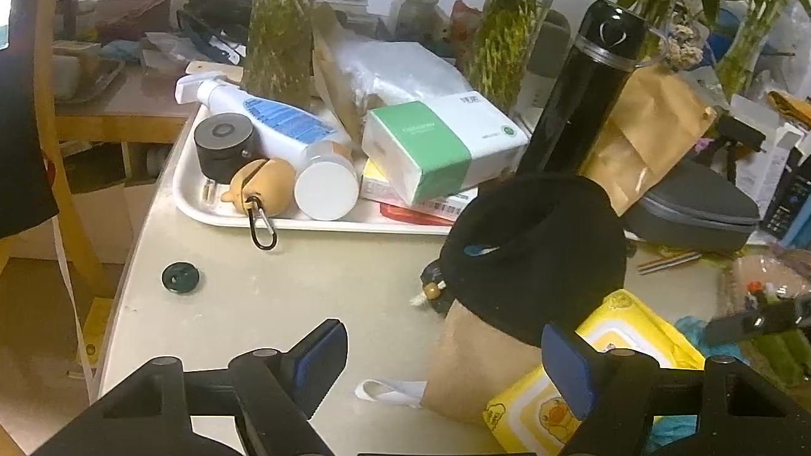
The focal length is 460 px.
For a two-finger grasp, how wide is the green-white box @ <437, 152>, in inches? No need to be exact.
4

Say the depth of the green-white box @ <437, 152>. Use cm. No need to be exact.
39

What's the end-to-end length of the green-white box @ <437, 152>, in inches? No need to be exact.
6

